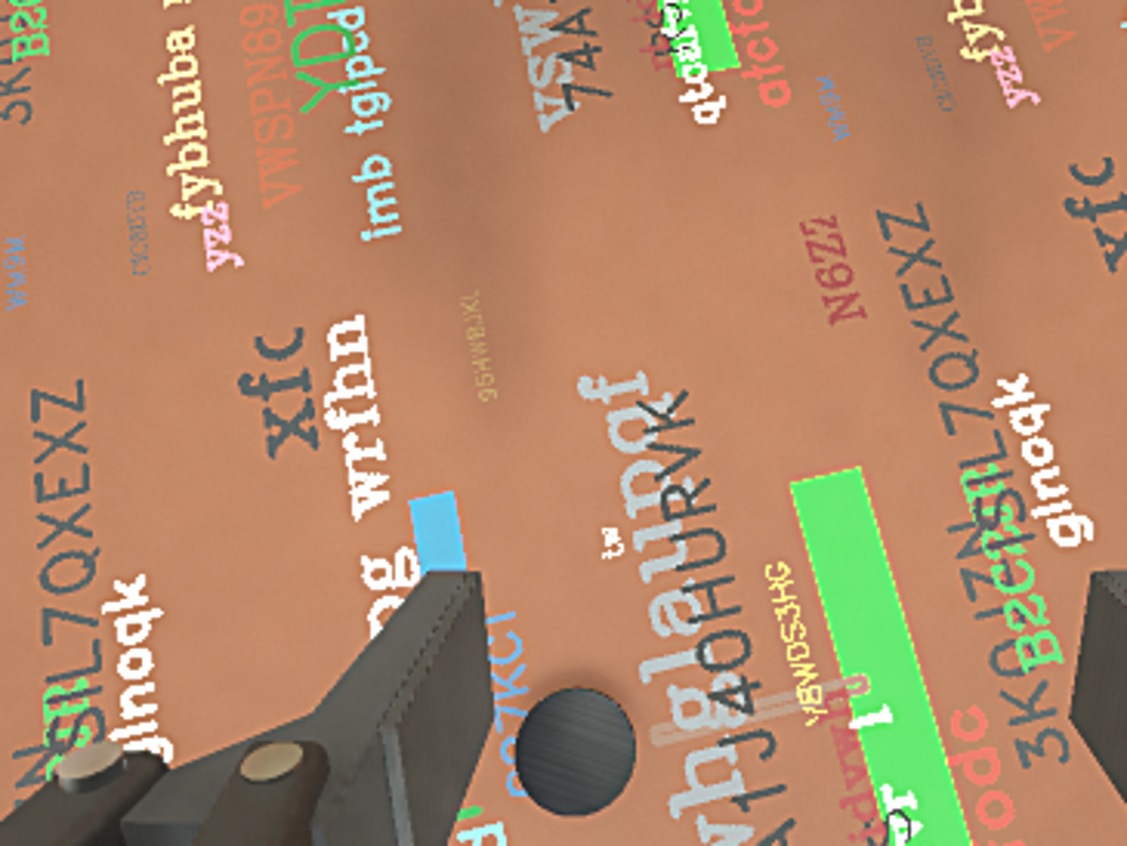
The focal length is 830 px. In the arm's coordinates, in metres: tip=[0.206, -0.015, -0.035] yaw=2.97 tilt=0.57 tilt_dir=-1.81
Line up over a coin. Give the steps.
Coin: pixel (575, 751)
Going straight down, the gripper lands at: (751, 646)
Offset right in the picture: about -0.030 m
Offset up in the picture: about -0.016 m
Picture right, in the arm's axes = (cos(yaw), sin(yaw)) = (cos(2.97), sin(2.97)) = (-0.985, 0.171)
Picture up, in the arm's axes = (-sin(yaw), cos(yaw)) = (-0.171, -0.985)
Move = offset right * picture right + offset up * picture up = -0.030 * (-0.985, 0.171) + (-0.016) * (-0.171, -0.985) = (0.032, 0.011) m
Target = tip + move = (0.206, -0.015) + (0.032, 0.011) = (0.238, -0.004) m
Distance to move = sqrt(0.032^2 + 0.011^2) = 0.034 m
Lined up to begin with (within 0.02 m)? 0.034 >= 0.02, so no
